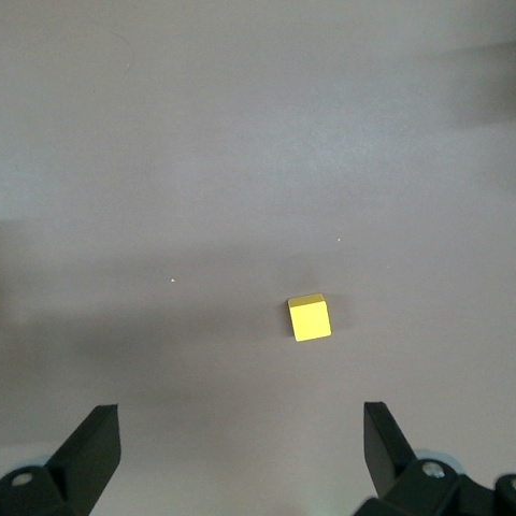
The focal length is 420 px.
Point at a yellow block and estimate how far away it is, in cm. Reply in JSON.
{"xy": [307, 311], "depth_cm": 56.4}
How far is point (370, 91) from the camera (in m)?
0.562
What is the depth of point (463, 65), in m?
0.556
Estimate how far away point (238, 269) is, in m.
0.606
